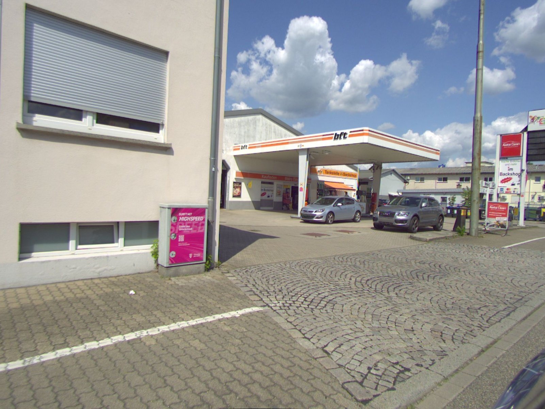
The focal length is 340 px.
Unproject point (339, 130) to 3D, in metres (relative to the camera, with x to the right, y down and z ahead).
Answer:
(3.76, -3.98, 19.03)

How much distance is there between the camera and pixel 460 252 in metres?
10.1

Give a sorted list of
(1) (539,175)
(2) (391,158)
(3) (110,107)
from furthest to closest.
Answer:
(1) (539,175) → (2) (391,158) → (3) (110,107)

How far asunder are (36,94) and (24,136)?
0.58 m

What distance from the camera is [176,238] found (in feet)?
17.8

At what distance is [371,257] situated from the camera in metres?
8.31

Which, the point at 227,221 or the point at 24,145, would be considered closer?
the point at 24,145

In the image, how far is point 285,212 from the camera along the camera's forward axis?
83.8ft

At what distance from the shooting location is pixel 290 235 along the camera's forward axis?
12.6m

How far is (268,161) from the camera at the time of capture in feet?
95.6

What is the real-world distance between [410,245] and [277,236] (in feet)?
14.4

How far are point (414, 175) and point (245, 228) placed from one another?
68.6 m

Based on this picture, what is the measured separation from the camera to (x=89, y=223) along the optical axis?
203 inches

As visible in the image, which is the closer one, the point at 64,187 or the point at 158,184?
the point at 64,187

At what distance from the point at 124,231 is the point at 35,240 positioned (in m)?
1.19

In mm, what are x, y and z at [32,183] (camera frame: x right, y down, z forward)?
(-3189, -274, 4404)

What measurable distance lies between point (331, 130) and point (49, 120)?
54.0ft

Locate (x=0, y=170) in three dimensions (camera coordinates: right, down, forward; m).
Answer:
(-3.44, -0.41, 4.17)

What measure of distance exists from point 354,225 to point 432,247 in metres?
6.51

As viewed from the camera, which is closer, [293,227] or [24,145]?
[24,145]

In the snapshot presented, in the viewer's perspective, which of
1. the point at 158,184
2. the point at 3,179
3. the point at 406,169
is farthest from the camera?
the point at 406,169

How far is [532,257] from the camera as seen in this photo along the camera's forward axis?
10091 millimetres

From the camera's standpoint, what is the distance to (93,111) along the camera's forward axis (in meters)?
4.94
